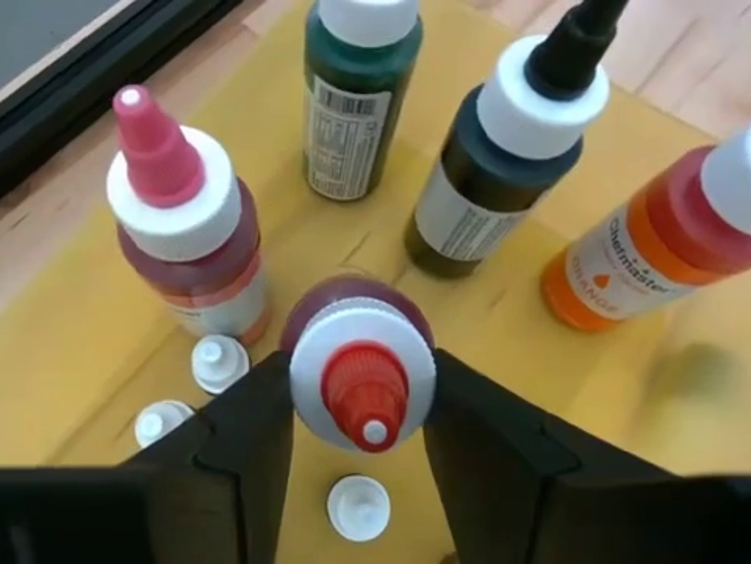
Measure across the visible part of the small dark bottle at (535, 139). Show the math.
True size: about 3.4 cm
Endpoints: (462, 103), (576, 160)
Size in the image = sqrt((576 - 462)^2 + (160 - 103)^2) = 127 px
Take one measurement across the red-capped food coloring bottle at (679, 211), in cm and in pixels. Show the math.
True size: about 3.3 cm
Endpoints: (661, 172), (713, 281)
Size in the image = sqrt((713 - 661)^2 + (281 - 172)^2) = 121 px
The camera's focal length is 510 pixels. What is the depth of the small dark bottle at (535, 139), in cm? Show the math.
Distance from the camera = focal length * true size / size in the image = 510 * 3.4 / 127 = 13.7 cm
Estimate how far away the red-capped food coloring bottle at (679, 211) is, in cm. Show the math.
Distance from the camera = focal length * true size / size in the image = 510 * 3.3 / 121 = 13.9 cm
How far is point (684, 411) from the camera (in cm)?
18.5
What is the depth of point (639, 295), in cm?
15.8
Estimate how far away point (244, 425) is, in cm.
7.1
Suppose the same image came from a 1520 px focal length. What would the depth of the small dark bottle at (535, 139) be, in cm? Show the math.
Distance from the camera = focal length * true size / size in the image = 1520 * 3.4 / 127 = 40.7 cm
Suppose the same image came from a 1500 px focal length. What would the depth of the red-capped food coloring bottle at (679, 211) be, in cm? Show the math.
Distance from the camera = focal length * true size / size in the image = 1500 * 3.3 / 121 = 40.9 cm
